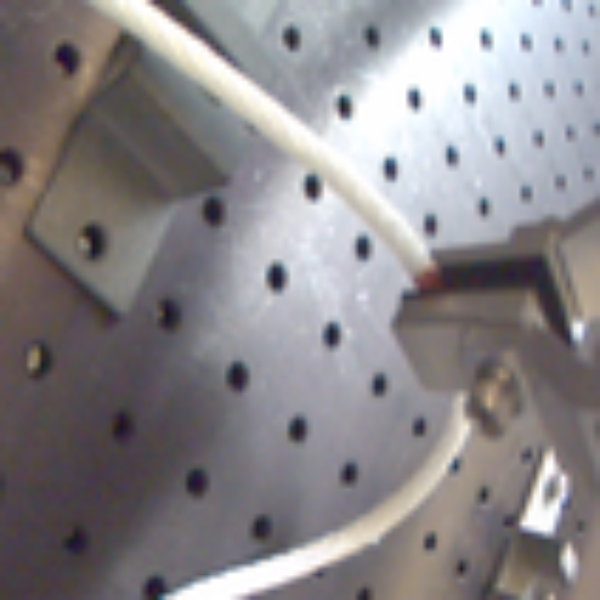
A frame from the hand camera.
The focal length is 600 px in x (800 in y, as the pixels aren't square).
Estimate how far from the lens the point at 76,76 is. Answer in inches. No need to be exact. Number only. 5
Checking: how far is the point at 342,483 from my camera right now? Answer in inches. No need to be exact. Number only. 7
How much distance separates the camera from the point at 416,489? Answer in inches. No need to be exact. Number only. 6
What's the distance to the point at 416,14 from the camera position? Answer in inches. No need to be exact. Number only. 8
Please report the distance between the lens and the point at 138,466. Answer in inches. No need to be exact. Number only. 6
